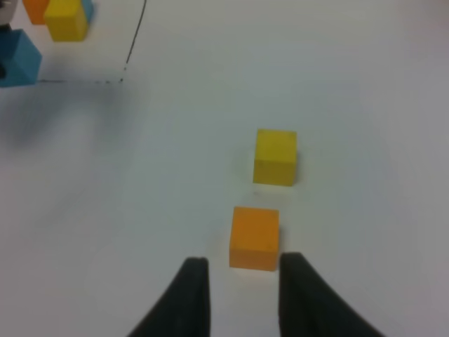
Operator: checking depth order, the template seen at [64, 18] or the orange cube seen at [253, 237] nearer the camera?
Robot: Looks like the orange cube.
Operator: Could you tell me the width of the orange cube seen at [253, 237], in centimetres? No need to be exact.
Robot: That'd be about 4 cm.
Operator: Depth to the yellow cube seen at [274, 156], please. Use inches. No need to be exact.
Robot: It's about 16 in away.
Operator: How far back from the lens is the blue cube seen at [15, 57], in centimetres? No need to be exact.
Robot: I'd estimate 38 cm.
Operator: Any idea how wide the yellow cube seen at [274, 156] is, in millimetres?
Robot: 40 mm
